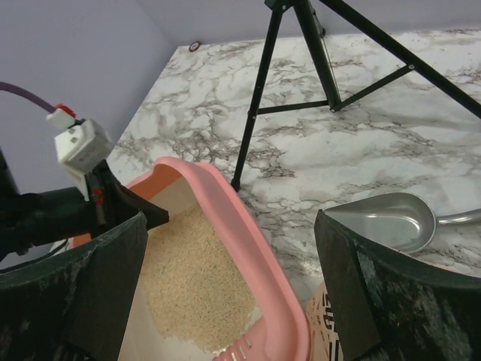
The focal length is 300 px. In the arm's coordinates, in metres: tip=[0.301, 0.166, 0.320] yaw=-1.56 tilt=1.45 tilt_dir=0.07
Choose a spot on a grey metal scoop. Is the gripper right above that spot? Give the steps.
Grey metal scoop: at (396, 219)
Spot straight below the gripper: (343, 308)
Offset right in the picture ≈ 0.091 m
Offset up in the picture ≈ 0.103 m
Picture right, in the arm's axes = (cos(yaw), sin(yaw)) = (cos(-1.56), sin(-1.56)) = (0.011, -1.000)
Picture up, in the arm's axes = (-sin(yaw), cos(yaw)) = (1.000, 0.011)
Move = offset right × picture right + offset up × picture up = 0.091 × (0.011, -1.000) + 0.103 × (1.000, 0.011) = (0.104, -0.090) m
Goal = tip + move = (0.301, 0.166) + (0.104, -0.090) = (0.405, 0.076) m
Length of the move = √(0.104² + (-0.090)²) = 0.138 m
Lined up (within 0.02 m)? 0.138 ≥ 0.02, so no
